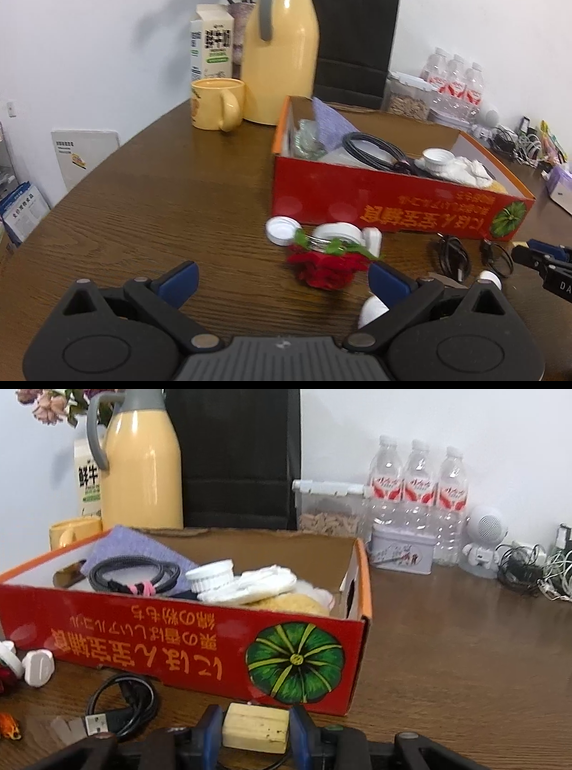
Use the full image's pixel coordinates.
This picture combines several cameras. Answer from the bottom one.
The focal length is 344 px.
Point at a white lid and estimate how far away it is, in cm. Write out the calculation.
Location: (210, 579)
Edge pixels: (189, 583), (232, 569)
Size in pixels = √((232 - 189)² + (583 - 569)²) = 45 px
Physical size ≈ 3.7 cm
Depth = focal length × physical size / size in pixels = 344 × 3.7 / 45 = 28.3 cm
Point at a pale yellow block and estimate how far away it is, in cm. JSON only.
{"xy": [256, 728], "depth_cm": 12.8}
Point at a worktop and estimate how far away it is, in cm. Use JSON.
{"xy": [463, 668], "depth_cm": 26.7}
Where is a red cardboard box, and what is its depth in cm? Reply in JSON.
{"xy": [181, 640], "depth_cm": 21.7}
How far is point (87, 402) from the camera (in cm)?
54.6
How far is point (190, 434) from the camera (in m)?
0.551
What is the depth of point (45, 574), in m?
0.322
